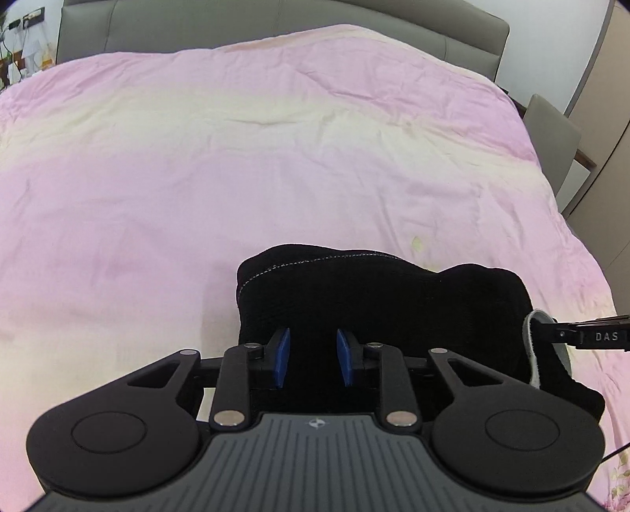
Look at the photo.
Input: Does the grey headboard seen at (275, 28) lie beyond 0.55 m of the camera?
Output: yep
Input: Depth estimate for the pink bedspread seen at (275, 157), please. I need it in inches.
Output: about 14.8 in
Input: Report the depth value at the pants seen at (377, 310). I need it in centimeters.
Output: about 15.6 cm
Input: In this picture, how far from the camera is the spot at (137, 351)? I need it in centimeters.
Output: about 18.8 cm
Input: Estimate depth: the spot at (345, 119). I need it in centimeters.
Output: about 52.0 cm
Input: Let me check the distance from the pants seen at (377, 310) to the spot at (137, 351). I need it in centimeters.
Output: about 17.8 cm
